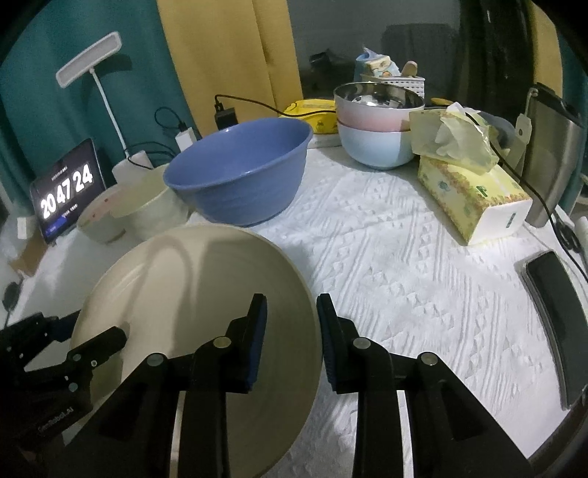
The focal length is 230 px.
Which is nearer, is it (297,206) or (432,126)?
(432,126)

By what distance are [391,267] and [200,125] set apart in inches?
16.75

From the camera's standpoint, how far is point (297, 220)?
24.2 cm

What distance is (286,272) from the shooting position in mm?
128

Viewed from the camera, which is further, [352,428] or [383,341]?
[383,341]

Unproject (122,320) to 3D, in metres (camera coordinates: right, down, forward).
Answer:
(-0.136, 0.065, 0.138)

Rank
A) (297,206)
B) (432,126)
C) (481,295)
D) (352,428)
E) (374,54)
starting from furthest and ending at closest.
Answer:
(374,54) > (297,206) > (432,126) > (481,295) > (352,428)

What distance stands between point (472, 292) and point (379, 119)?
195 millimetres

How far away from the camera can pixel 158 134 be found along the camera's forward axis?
15.62 inches

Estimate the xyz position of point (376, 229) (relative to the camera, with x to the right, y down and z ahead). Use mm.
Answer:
(83, -10, 210)

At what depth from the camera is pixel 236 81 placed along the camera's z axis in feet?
1.103

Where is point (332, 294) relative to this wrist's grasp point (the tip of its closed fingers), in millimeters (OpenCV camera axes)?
(31, 6, 43)

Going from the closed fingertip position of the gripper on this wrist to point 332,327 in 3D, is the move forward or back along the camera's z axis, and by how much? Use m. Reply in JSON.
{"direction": "back", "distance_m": 0.041}

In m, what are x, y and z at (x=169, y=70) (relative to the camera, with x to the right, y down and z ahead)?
(-0.253, -0.352, 0.322)

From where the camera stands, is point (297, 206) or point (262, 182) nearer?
point (262, 182)

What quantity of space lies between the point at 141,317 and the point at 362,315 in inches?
6.76

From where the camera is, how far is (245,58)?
30.2 cm

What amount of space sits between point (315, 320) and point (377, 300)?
79 millimetres

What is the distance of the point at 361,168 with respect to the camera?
29.3 cm

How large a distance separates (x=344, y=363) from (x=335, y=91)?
0.952 feet

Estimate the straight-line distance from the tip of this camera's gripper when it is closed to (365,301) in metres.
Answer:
0.065

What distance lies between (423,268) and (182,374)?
7.29 inches

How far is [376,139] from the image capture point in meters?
0.227

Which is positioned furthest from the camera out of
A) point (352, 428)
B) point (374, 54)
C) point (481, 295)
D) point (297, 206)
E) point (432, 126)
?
point (374, 54)

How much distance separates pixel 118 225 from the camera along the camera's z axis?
274mm

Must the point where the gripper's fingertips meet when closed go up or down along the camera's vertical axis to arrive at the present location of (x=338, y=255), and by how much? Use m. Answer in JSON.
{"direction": "up", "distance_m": 0.023}

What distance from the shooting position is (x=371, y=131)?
223 mm
